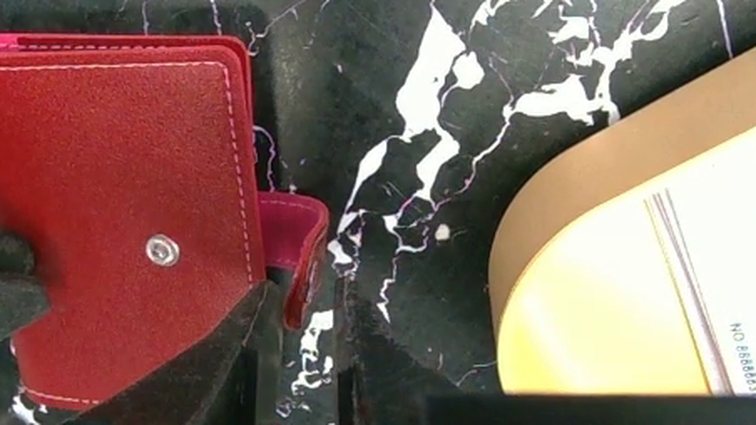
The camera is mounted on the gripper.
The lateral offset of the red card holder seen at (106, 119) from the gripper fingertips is 4.5 cm to the left.
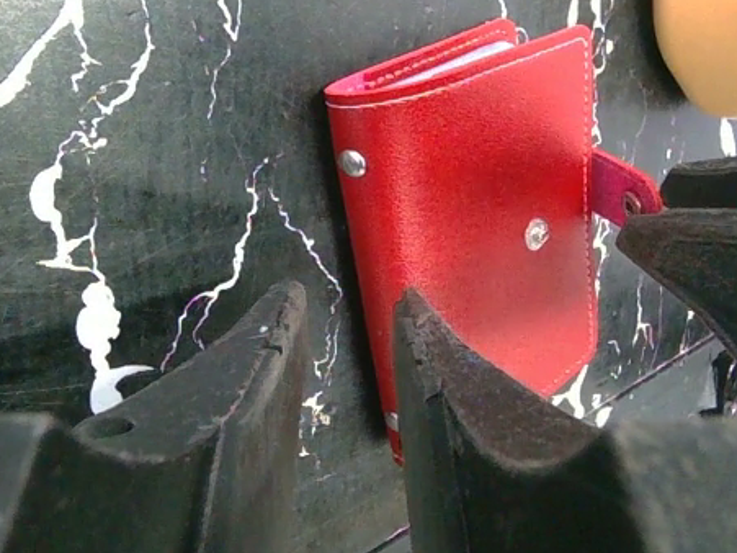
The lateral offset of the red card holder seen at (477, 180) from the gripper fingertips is 3.2 cm to the right.
